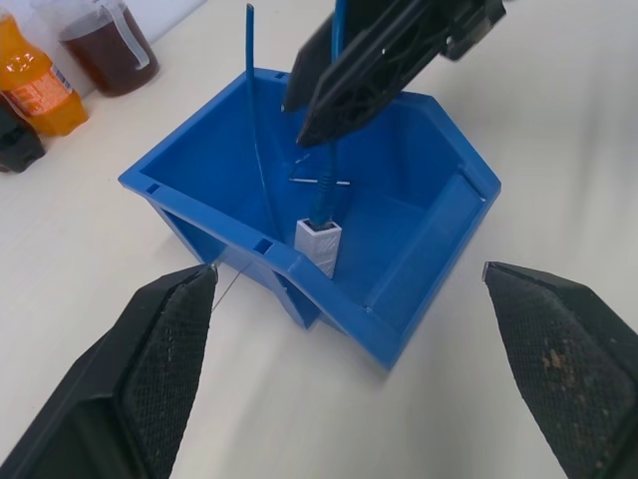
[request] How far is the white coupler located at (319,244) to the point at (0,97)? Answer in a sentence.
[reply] Taking depth into account, the white coupler located at (319,244) and the point at (0,97) are 402 mm apart.
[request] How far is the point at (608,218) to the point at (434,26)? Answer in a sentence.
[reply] Taking depth into account, the point at (608,218) and the point at (434,26) are 172 mm apart.
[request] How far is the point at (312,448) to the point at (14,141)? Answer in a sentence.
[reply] Taking depth into account, the point at (312,448) and the point at (14,141) are 440 mm apart.
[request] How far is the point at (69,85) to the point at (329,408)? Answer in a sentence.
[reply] Taking depth into account, the point at (69,85) and the point at (329,408) are 453 mm apart.
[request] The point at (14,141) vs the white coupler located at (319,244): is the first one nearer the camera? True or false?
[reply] false
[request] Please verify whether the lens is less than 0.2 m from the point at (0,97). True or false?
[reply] false
